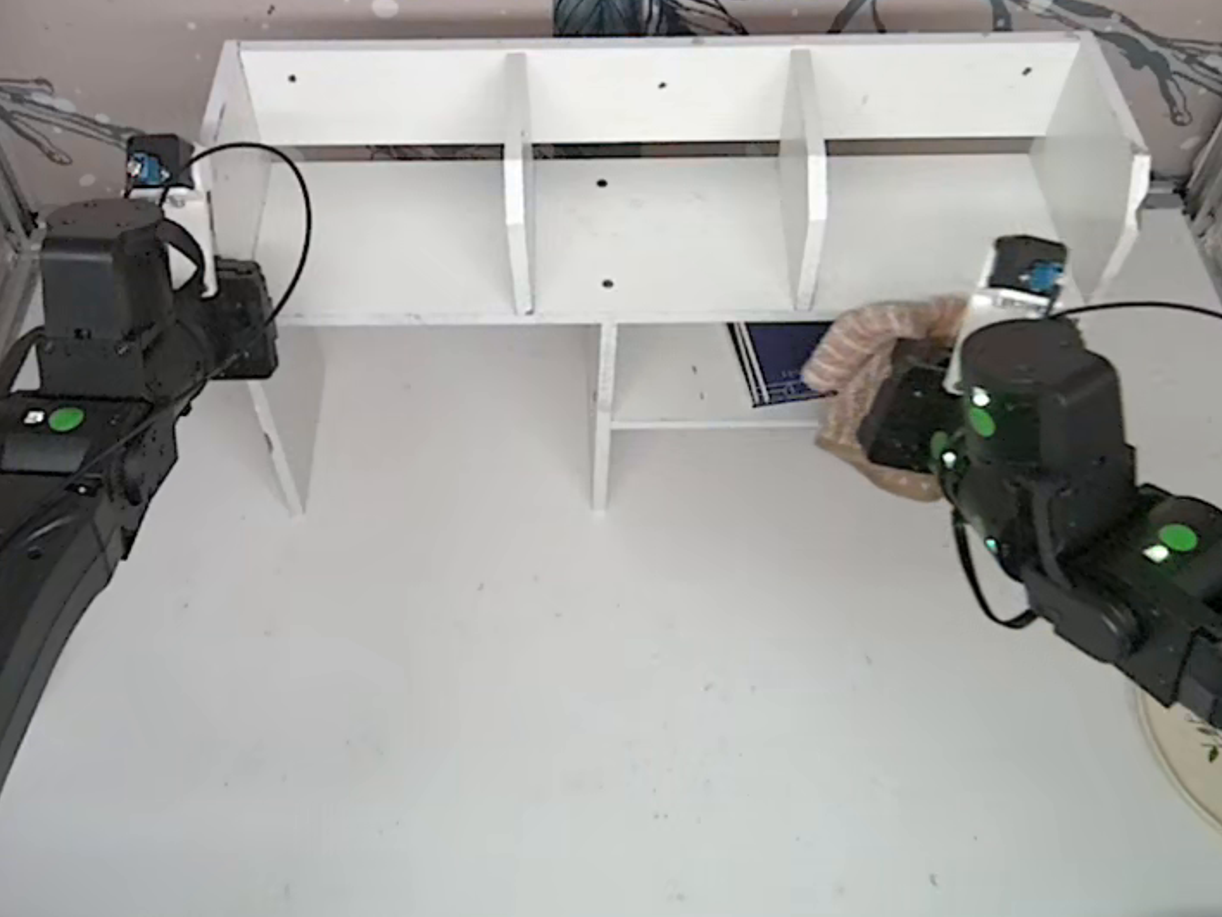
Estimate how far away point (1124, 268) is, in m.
0.80
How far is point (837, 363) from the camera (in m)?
0.81
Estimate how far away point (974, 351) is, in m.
0.60
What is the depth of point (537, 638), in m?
0.96
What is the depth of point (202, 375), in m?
0.70
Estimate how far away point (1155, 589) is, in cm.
54.3
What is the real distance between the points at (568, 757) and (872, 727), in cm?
22.3
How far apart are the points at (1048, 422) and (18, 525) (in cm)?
45.5
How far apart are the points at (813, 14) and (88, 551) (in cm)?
83.8
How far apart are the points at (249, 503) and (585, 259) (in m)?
0.36
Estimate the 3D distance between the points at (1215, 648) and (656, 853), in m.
0.46
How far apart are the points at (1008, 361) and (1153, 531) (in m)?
0.10
